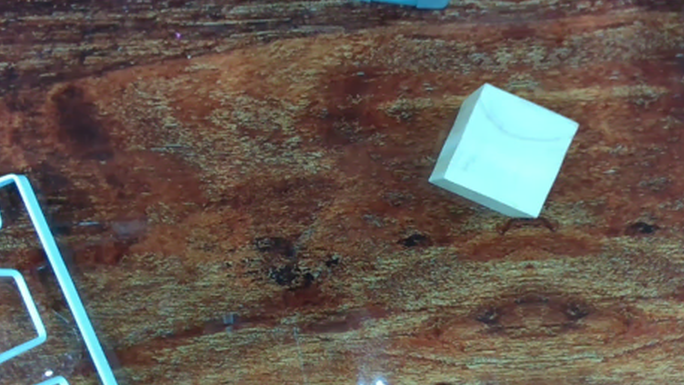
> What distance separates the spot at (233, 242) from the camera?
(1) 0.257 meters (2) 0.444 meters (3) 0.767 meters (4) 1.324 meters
2
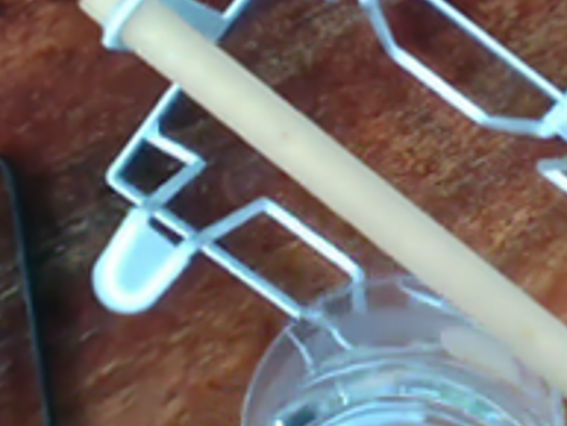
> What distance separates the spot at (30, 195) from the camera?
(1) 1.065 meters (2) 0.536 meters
2
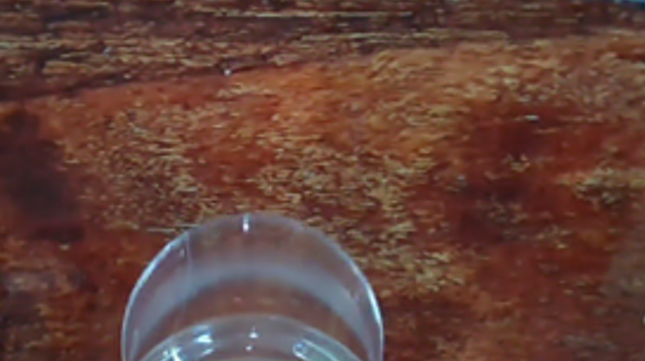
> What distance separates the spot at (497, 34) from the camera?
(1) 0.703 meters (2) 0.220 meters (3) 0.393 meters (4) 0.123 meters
3
